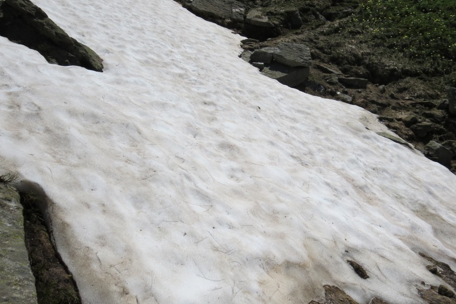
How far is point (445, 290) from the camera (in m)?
4.75
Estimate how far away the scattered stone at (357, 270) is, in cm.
467.6
